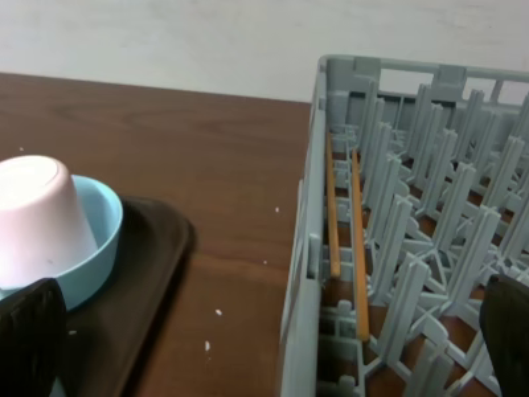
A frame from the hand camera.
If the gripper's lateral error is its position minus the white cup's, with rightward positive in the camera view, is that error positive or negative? positive
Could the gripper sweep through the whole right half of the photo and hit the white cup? no
